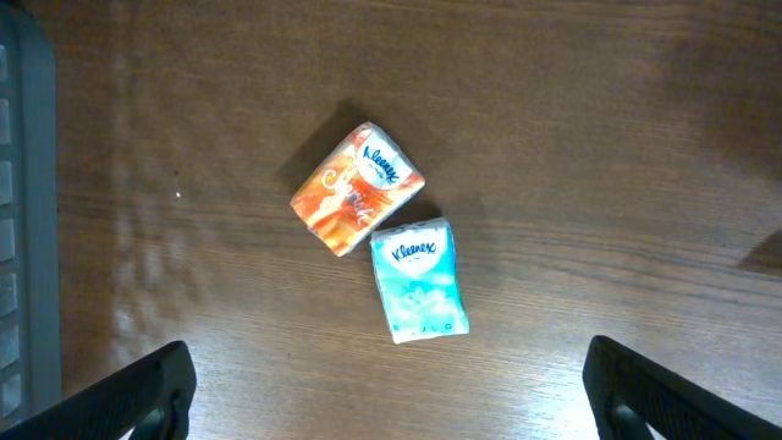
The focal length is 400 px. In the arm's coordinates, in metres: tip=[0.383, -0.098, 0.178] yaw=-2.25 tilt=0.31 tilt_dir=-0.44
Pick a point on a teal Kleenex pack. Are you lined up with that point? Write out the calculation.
Teal Kleenex pack: at (413, 249)
Where the gripper would land: (410, 235)
Offset right in the image ≈ 0.002 m
Offset up in the image ≈ -0.009 m
Image right, in the arm's axes = (cos(yaw), sin(yaw)) = (cos(-2.25), sin(-2.25)) = (-0.628, -0.778)
Image up, in the arm's axes = (-sin(yaw), cos(yaw)) = (0.778, -0.628)
Move = offset right × image right + offset up × image up = 0.002 × (-0.628, -0.778) + (-0.009) × (0.778, -0.628) = (-0.008, 0.004) m
Target = tip + move = (0.383, -0.098) + (-0.008, 0.004) = (0.375, -0.094) m
Length of the move = √((-0.008)² + 0.004²) = 0.009 m
Lined up (within 0.02 m)? 0.009 < 0.02, so yes
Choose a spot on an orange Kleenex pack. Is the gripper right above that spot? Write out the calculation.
Orange Kleenex pack: at (364, 181)
Where the gripper would land: (410, 235)
Offset right in the image ≈ -0.030 m
Offset up in the image ≈ 0.034 m
Image right, in the arm's axes = (cos(yaw), sin(yaw)) = (cos(-2.25), sin(-2.25)) = (-0.628, -0.778)
Image up, in the arm's axes = (-sin(yaw), cos(yaw)) = (0.778, -0.628)
Move = offset right × image right + offset up × image up = -0.030 × (-0.628, -0.778) + 0.034 × (0.778, -0.628) = (0.045, 0.002) m
Target = tip + move = (0.383, -0.098) + (0.045, 0.002) = (0.428, -0.096) m
Length of the move = √(0.045² + 0.002²) = 0.045 m
Lined up (within 0.02 m)? 0.045 ≥ 0.02, so no
